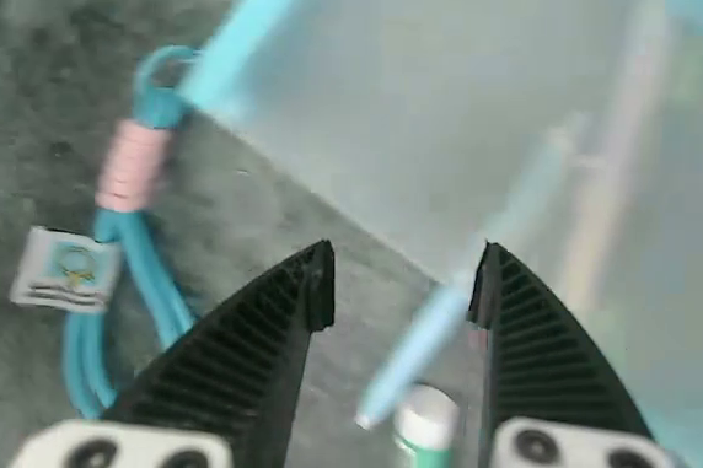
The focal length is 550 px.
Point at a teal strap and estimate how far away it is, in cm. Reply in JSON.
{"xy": [85, 359], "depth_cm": 21.3}
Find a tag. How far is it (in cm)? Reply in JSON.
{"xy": [62, 269], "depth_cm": 20.5}
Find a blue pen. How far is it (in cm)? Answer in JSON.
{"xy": [425, 350], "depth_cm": 21.5}
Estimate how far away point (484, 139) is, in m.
0.194
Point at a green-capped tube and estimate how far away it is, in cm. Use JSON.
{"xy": [425, 419], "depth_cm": 21.6}
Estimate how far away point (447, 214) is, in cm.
20.1
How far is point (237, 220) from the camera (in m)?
0.201
